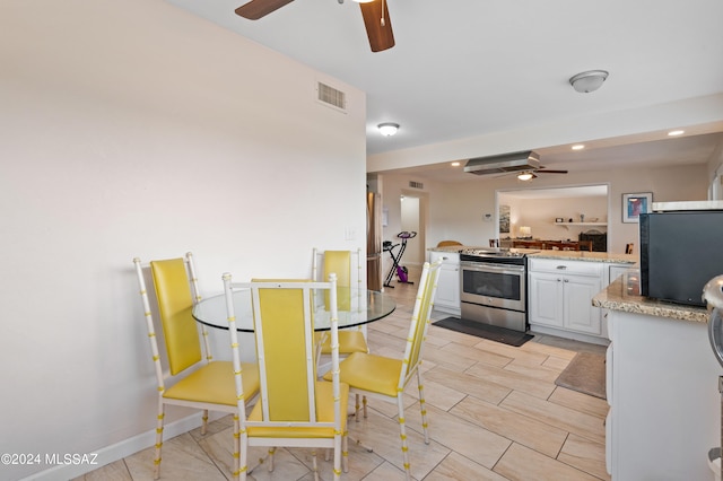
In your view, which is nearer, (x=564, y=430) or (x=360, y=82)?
(x=564, y=430)

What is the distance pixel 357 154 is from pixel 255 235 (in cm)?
130

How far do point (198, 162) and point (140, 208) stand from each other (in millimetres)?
437

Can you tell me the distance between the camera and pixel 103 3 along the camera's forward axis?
67.4 inches

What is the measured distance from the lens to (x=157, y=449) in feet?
5.42

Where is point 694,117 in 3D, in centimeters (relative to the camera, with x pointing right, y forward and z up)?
(308, 309, 114)

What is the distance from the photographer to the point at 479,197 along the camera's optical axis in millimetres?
8664

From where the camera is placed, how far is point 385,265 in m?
7.65

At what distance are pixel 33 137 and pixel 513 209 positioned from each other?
12.8m

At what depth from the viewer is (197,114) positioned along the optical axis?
2061mm

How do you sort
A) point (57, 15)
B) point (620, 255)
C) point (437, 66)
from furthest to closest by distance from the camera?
point (620, 255) → point (437, 66) → point (57, 15)

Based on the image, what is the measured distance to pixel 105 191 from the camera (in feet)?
5.68

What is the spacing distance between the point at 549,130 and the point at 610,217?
13.8 ft

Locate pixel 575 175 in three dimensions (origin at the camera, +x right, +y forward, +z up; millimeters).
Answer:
(4589, 7141, 1393)

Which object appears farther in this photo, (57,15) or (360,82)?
(360,82)

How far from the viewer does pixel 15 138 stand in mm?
1483

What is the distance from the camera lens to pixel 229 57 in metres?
2.21

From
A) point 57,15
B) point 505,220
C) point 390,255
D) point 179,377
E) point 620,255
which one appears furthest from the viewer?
point 505,220

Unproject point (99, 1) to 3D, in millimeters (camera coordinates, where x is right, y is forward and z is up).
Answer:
(-1335, 1700, 1220)

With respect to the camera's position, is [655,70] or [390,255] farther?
[390,255]

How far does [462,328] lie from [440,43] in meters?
3.11

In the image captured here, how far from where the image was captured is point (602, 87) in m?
2.94

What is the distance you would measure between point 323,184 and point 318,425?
196 centimetres
